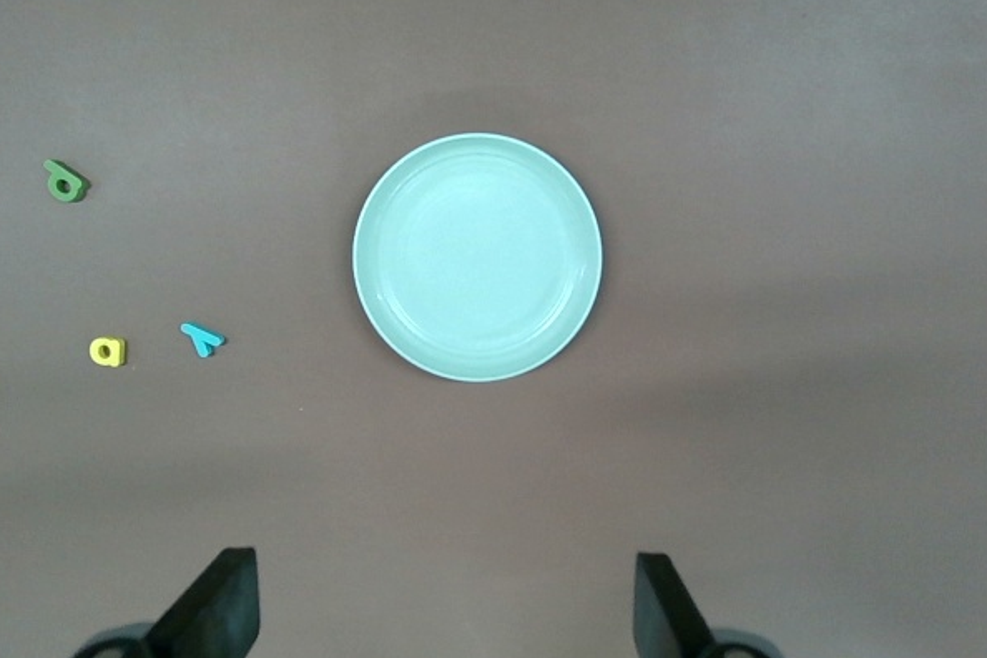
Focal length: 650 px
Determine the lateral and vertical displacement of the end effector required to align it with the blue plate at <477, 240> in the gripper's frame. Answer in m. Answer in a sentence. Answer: In the end effector's frame, pointing the fingers straight at the blue plate at <477, 240> calls for a shift of 0.001 m to the right and 0.093 m up.
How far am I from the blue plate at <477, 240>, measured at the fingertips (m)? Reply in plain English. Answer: Straight-line range from the fingertips to the blue plate at <477, 240>: 0.388 m.
